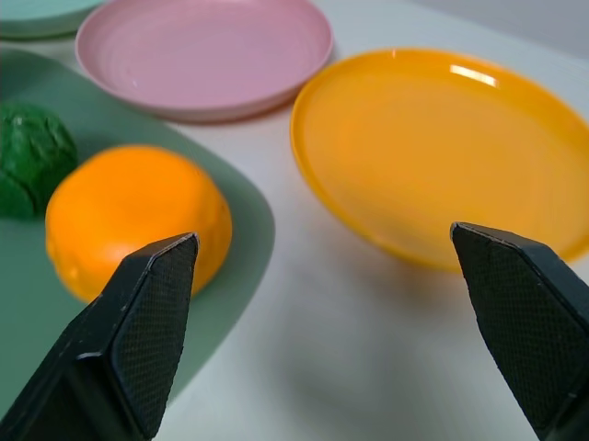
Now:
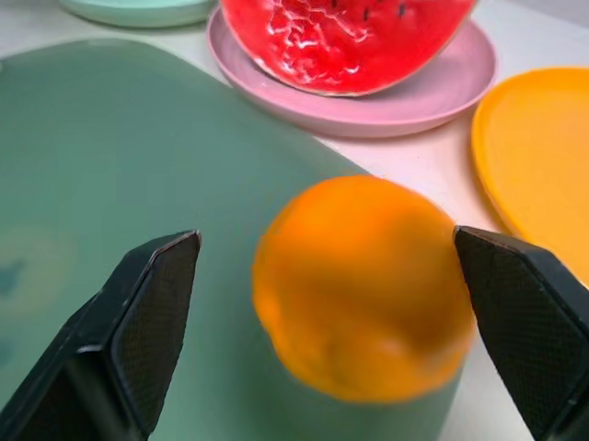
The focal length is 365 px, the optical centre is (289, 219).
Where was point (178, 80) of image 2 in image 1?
[55, 84]
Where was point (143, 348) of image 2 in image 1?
on the gripper
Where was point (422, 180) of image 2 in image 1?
[260, 154]
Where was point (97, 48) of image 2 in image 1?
out of view
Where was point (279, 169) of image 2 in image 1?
hidden
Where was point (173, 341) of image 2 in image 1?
on the gripper
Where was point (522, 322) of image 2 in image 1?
on the gripper
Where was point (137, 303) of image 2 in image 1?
on the gripper
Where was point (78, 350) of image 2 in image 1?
on the gripper
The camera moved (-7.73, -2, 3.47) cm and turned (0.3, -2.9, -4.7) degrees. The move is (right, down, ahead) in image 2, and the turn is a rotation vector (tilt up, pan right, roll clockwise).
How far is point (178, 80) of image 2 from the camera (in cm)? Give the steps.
In image 1: (55, 84)
Lens distortion: small
Corrected for the turn = (55, 84) rotated by (-0.3, 2.9, 4.7) degrees = (92, 73)
Parallax in x = 92 - 178 = -86 px
Pixels from centre = 92 - 289 = -197 px
Depth = (focal length * move right - pixels from centre * move ahead) / parallax = (365 * (-7.73) - (-197) * 3.47) / (-86) = (-2821.45 - (-683.59)) / (-86) = -2137.86 / (-86) = 24.9 cm
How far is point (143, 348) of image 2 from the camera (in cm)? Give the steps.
In image 1: it moves with the camera, so can't triangulate
Depth by eye ≈ 6.5 cm
